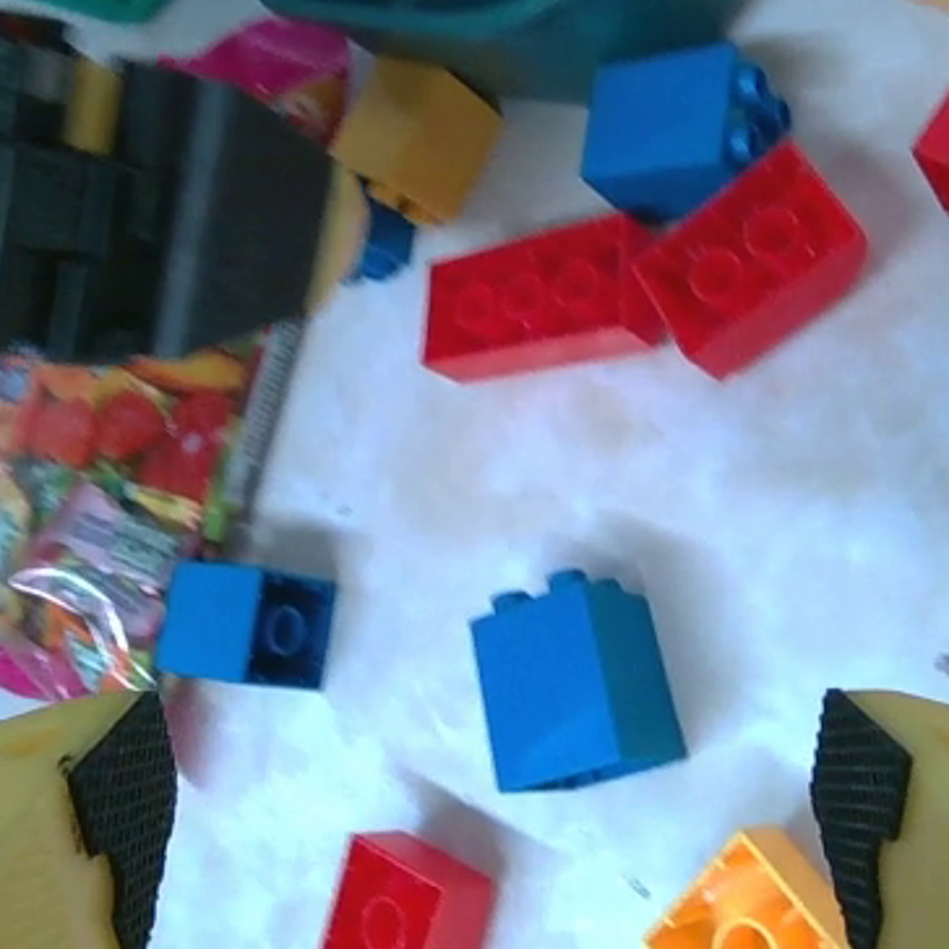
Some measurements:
Input: If I put my fingers on the left side of the blue lego at column 574, row 684, from the camera's view, are they between the blue lego at column 574, row 684 and the hollow blue square brick at column 243, row 624?
Output: Yes.
Input: If the hand sits mid-frame, which side of it, right or left, has more room to spare because of the hollow blue square brick at column 243, row 624?
Output: Right.
Input: Spin the picture a full turn in its own plane. Which side of the square orange-yellow brick at column 418, row 134 is the blue lego at column 574, row 684 on then, right or left?
Output: Right.
